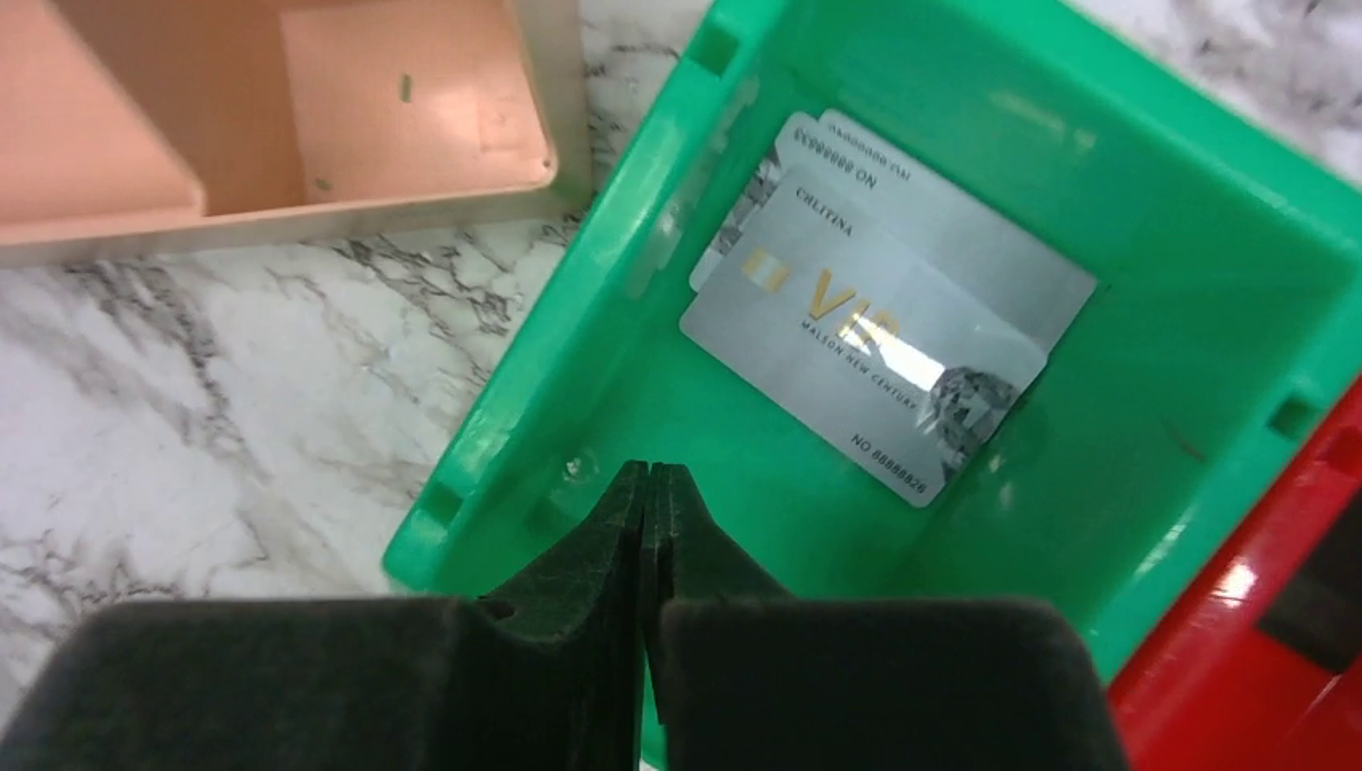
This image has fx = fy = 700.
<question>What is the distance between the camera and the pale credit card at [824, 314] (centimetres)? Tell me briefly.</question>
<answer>18.6 cm.</answer>
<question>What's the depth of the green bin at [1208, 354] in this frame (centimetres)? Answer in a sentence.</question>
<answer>The depth is 12.9 cm.</answer>
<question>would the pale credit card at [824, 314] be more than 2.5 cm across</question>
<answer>yes</answer>
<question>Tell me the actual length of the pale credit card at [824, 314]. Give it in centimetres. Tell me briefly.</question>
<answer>Around 8.6 cm long.</answer>
